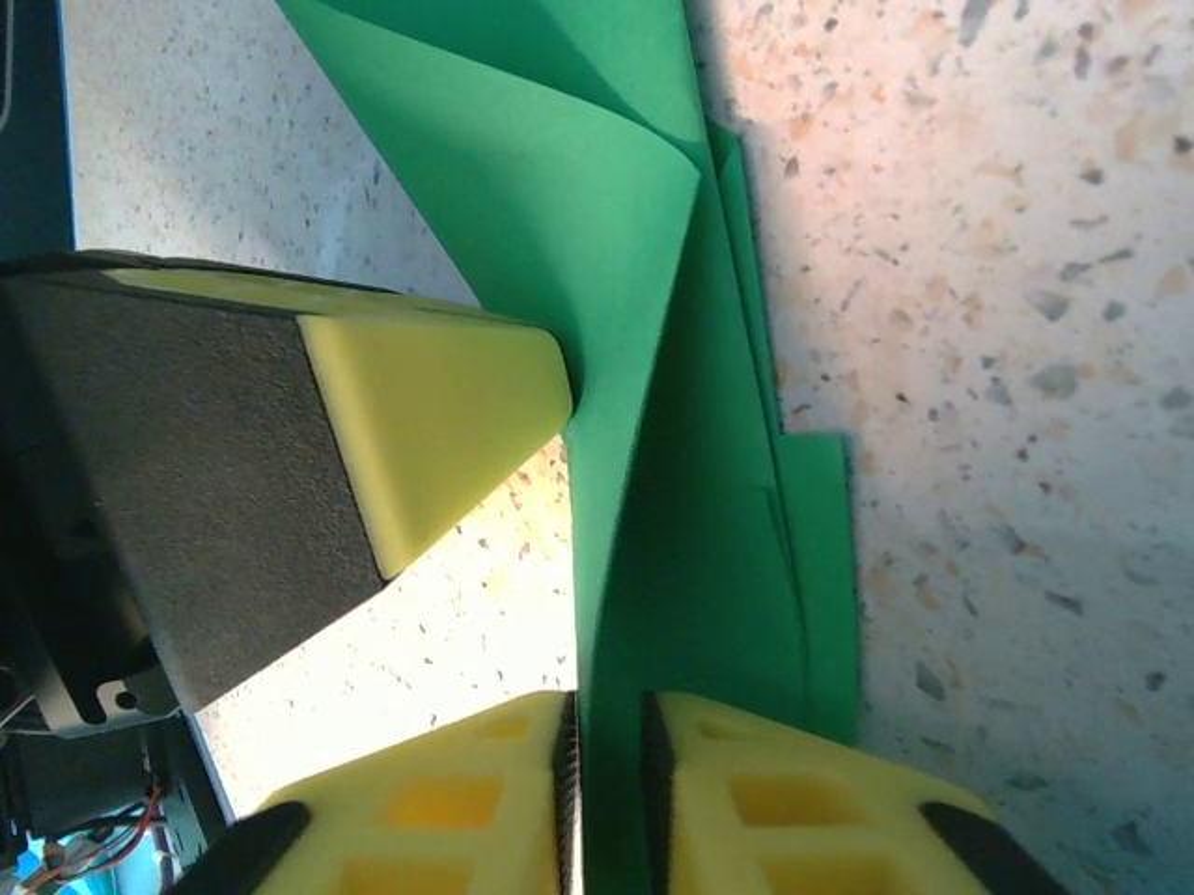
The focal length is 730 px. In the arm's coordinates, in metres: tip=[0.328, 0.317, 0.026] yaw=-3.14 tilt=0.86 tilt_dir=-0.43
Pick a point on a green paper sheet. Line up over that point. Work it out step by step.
Green paper sheet: pixel (536, 125)
Spot straight below the gripper: (610, 726)
Offset right in the picture ≈ -0.022 m
Offset up in the picture ≈ 0.079 m
Picture right, in the arm's axes = (cos(yaw), sin(yaw)) = (cos(-3.14), sin(-3.14)) = (-1.000, -0.002)
Picture up, in the arm's axes = (-sin(yaw), cos(yaw)) = (0.002, -1.000)
Move = offset right × picture right + offset up × picture up = -0.022 × (-1.000, -0.002) + 0.079 × (0.002, -1.000) = (0.022, -0.079) m
Goal = tip + move = (0.328, 0.317) + (0.022, -0.079) = (0.350, 0.238) m
Distance to move = √(0.022² + (-0.079)²) = 0.082 m
Already lined up (within 0.02 m)? 0.082 ≥ 0.02, so no
